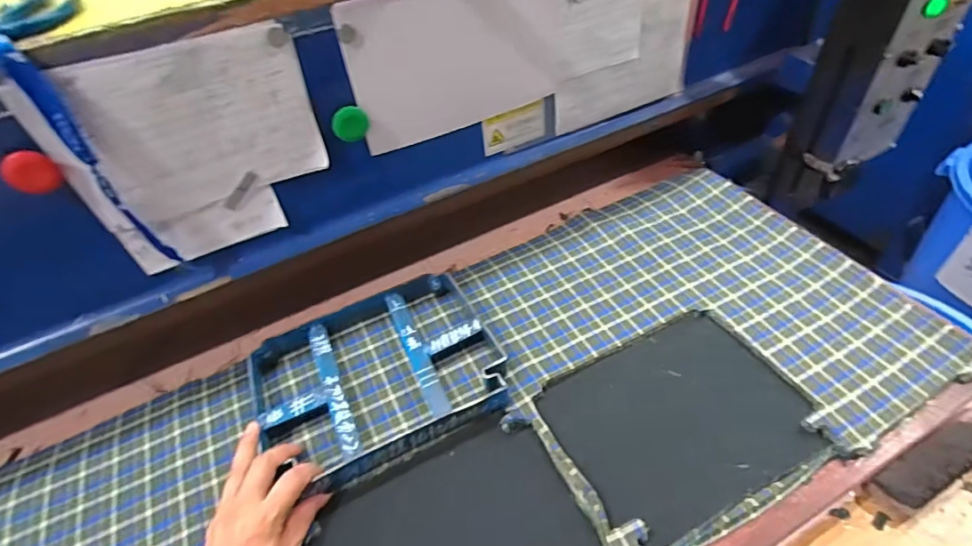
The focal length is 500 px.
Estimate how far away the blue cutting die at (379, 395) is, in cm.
56.5
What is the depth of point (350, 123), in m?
0.539
